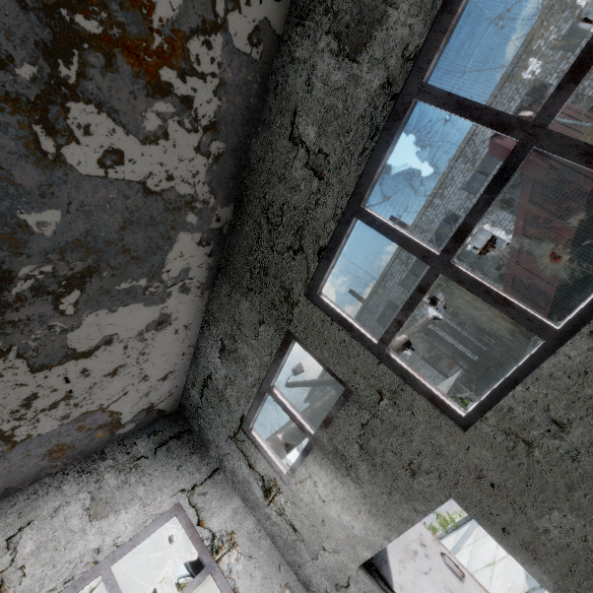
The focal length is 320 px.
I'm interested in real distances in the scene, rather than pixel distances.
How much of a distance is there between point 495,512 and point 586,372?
1844 mm

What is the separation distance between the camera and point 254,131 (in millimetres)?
4376

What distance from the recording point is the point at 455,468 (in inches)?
139

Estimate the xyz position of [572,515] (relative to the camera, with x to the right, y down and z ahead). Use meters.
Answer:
(2.56, 2.03, 2.91)

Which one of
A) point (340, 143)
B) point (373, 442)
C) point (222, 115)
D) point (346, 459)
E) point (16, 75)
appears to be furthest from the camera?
point (346, 459)

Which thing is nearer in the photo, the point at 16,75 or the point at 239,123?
the point at 16,75

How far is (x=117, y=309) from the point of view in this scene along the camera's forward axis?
4.63 m

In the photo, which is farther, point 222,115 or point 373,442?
point 373,442

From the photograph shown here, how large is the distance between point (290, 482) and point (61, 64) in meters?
6.22

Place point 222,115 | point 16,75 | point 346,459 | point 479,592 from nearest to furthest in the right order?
point 16,75
point 222,115
point 346,459
point 479,592

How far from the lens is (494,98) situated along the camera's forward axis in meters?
20.8

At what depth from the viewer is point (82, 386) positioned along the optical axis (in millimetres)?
5090

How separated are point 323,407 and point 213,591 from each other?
5.34 m

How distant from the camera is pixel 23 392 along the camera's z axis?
4.38 metres

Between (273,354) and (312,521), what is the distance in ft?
9.71

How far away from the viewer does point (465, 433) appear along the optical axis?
11.1ft

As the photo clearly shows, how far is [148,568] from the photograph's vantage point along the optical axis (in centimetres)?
991

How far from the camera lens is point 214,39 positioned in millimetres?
3319

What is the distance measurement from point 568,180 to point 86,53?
9.82m

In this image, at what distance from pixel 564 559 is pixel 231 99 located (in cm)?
605

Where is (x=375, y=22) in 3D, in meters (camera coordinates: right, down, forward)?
(0.79, -2.72, 3.09)

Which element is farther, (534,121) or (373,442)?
(373,442)

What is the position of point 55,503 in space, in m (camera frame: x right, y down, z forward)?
(-4.23, 3.64, 5.63)
